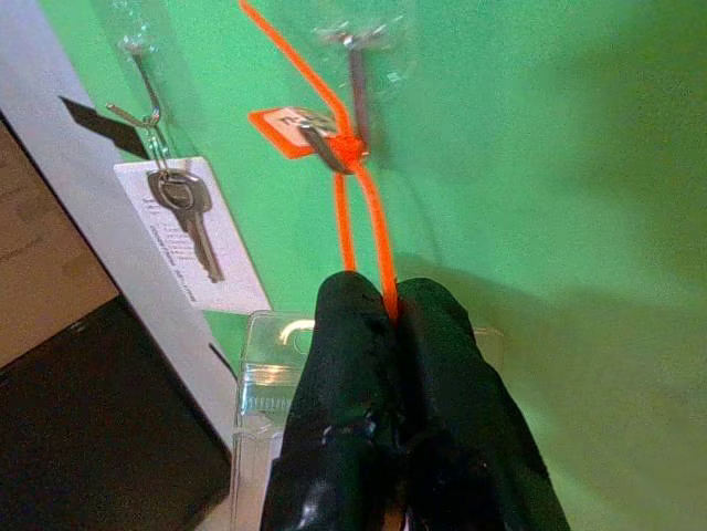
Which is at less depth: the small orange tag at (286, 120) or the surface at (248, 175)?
small orange tag at (286, 120)
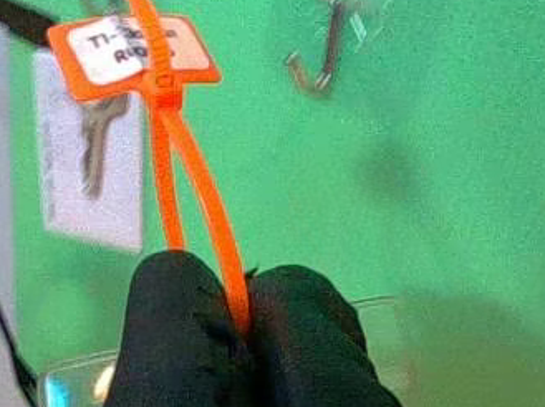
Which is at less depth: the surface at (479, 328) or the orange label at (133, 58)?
orange label at (133, 58)
